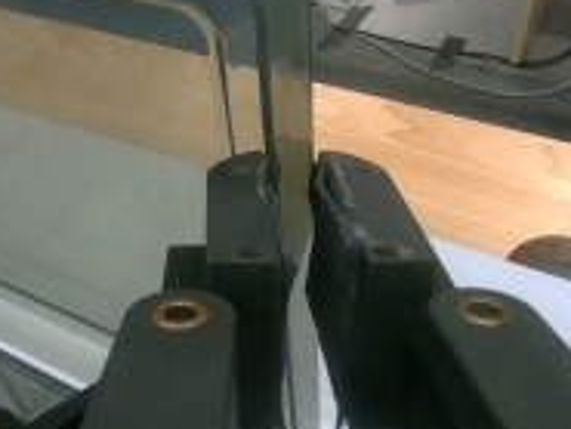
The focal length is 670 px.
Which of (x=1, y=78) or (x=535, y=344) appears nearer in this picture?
(x=535, y=344)

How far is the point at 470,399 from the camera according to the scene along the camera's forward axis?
65 millimetres

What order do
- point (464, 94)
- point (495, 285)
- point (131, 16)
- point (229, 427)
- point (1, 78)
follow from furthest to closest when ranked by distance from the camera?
point (464, 94)
point (495, 285)
point (1, 78)
point (131, 16)
point (229, 427)

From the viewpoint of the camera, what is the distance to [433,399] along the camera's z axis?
75mm

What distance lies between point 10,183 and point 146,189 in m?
0.052

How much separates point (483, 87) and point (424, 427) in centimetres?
152.6

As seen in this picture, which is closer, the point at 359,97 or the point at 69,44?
the point at 69,44

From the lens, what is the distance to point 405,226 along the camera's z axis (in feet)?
0.291

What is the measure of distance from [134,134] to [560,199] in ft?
0.769

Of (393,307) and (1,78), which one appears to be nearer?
(393,307)

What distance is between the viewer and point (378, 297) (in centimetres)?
8.1

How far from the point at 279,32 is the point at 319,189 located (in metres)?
0.024

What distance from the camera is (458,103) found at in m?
1.487

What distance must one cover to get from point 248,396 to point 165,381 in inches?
0.83

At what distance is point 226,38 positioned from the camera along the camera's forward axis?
0.094 m

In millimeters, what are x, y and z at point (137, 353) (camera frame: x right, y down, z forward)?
(-15, 14, 67)

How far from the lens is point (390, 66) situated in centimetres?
159.2

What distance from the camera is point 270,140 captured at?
0.100 metres

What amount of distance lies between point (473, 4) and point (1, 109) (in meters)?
1.778

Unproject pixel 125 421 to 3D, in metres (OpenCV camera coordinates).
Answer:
(-0.014, 0.018, 0.058)

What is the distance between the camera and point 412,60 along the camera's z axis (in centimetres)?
160.7

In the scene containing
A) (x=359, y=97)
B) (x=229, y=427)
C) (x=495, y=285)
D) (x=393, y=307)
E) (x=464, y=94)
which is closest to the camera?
(x=229, y=427)

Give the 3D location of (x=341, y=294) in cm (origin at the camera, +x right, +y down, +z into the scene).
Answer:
(0.7, 1.0, 8.7)
